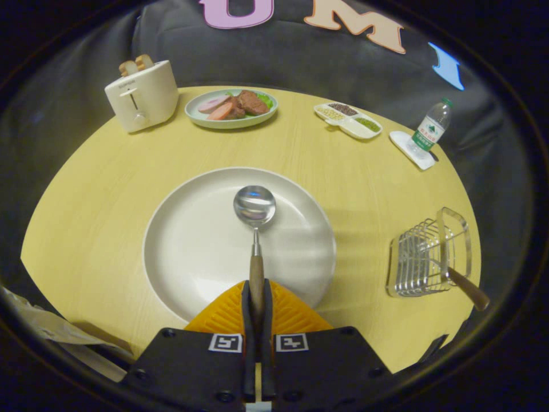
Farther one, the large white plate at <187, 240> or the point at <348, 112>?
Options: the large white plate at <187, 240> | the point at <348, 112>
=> the point at <348, 112>
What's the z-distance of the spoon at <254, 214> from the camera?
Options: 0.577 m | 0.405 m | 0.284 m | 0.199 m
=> 0.199 m
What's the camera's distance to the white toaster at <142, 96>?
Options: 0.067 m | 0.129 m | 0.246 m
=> 0.246 m
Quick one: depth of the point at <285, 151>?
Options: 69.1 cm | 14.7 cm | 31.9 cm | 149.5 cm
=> 31.9 cm
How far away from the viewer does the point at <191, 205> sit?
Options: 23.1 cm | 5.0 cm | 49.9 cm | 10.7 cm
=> 23.1 cm
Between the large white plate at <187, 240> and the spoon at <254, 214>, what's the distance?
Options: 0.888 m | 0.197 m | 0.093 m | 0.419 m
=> 0.093 m
